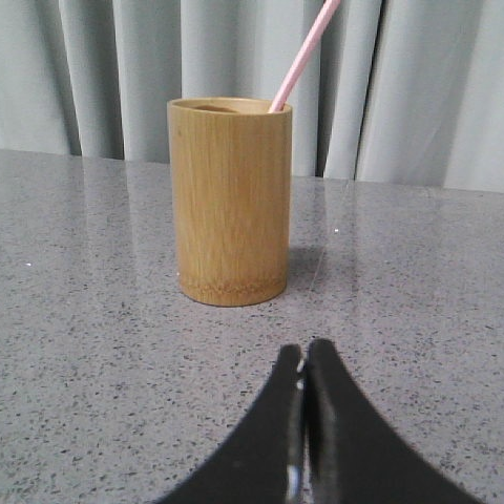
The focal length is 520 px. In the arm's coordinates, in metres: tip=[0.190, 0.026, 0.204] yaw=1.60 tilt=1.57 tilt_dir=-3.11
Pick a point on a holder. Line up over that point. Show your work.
Holder: at (230, 200)
Where the gripper would land: below the image
Error right in the image ~ -0.051 m
Error up in the image ~ 0.207 m
Image right, in the arm's axes = (cos(yaw), sin(yaw)) = (cos(1.60), sin(1.60)) = (-0.029, 1.000)
Image up, in the arm's axes = (-sin(yaw), cos(yaw)) = (-1.000, -0.029)
Move = error right * image right + error up * image up = -0.051 * (-0.029, 1.000) + 0.207 * (-1.000, -0.029) = (-0.206, -0.057) m
Target = tip + move = (0.190, 0.026) + (-0.206, -0.057) = (-0.016, -0.031) m
Length of the move = sqrt((-0.206)**2 + (-0.057)**2) = 0.214 m
Lined up before moving (within 0.02 m)? 0.214 >= 0.02, so no
